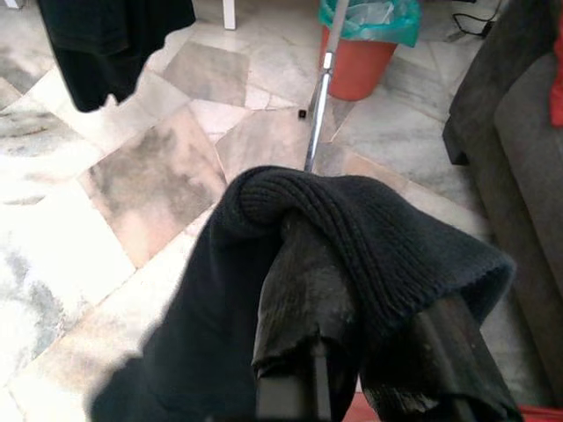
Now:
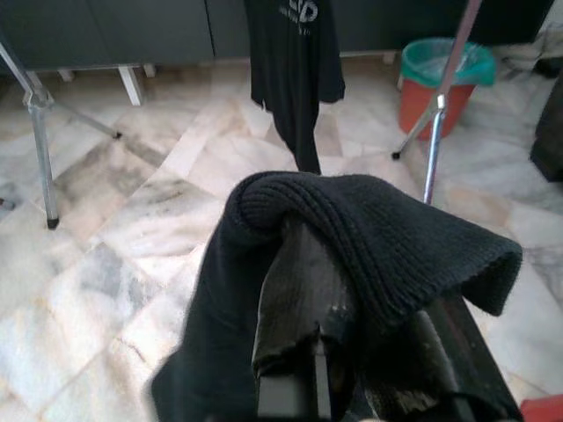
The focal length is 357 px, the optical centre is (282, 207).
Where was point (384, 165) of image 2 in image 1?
[288, 123]
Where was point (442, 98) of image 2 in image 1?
[330, 58]
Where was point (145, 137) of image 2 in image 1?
[16, 52]
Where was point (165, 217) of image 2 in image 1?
[18, 157]
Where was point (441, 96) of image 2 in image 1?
[329, 55]
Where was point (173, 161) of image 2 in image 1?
[44, 88]
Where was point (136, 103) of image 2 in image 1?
[13, 6]
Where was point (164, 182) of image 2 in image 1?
[26, 113]
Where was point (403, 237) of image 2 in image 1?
on the gripper
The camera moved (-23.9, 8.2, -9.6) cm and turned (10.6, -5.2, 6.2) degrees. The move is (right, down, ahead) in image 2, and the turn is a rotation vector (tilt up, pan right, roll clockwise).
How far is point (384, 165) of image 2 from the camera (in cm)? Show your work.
In image 1: (288, 123)
Lens distortion: small
With the camera's turn undone = (288, 123) rotated by (-10.6, 5.2, -6.2) degrees = (315, 188)
Parallax in x = 315 − 384 = -69 px
Pixels from centre = 315 − 282 = 33 px
Depth = (focal length × move right − pixels from centre × move ahead) / parallax = (357 × (-23.9) − 33 × (-9.6)) / (-69) = (-8532.3 − (-316.8)) / (-69) = -8215.5 / (-69) = 119.1 cm
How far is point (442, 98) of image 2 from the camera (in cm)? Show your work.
In image 1: (330, 58)
Lens distortion: small
With the camera's turn undone = (330, 58) rotated by (-10.6, 5.2, -6.2) degrees = (347, 123)
Parallax in x = 347 − 442 = -95 px
Pixels from centre = 347 − 282 = 65 px
Depth = (focal length × move right − pixels from centre × move ahead) / parallax = (357 × (-23.9) − 65 × (-9.6)) / (-95) = (-8532.3 − (-624)) / (-95) = -7908.3 / (-95) = 83.2 cm
